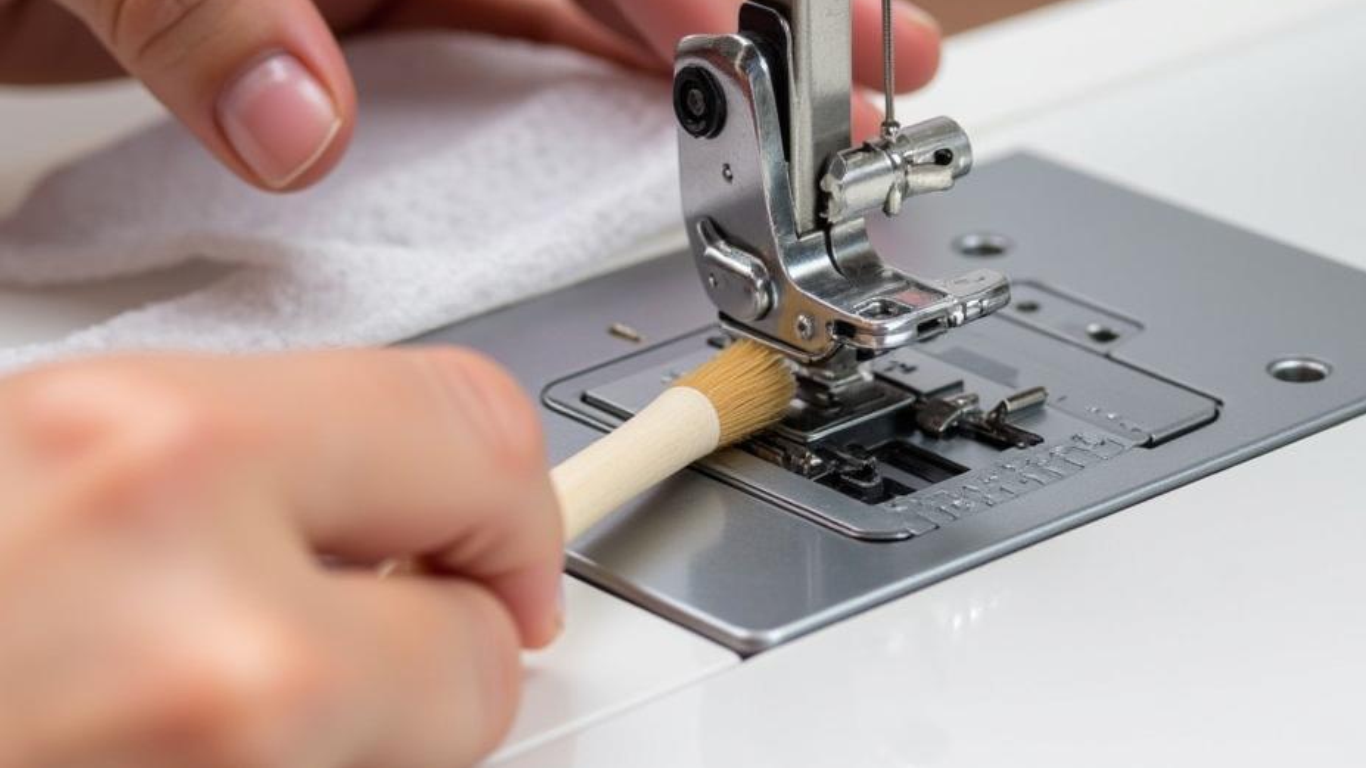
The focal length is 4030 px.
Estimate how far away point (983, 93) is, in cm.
57.9
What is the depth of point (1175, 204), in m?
0.530
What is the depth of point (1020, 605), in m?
0.423
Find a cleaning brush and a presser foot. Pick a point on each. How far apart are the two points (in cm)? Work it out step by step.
Cleaning brush: pixel (675, 431), depth: about 44.1 cm
Presser foot: pixel (769, 241), depth: about 44.9 cm
Offset in the image plane: about 2.3 cm
Depth offset = 44.9 - 44.1 = 0.8 cm
Distance = sqrt(offset in the image plane^2 + depth offset^2) = sqrt(2.3^2 + 0.8^2) = 2.4 cm
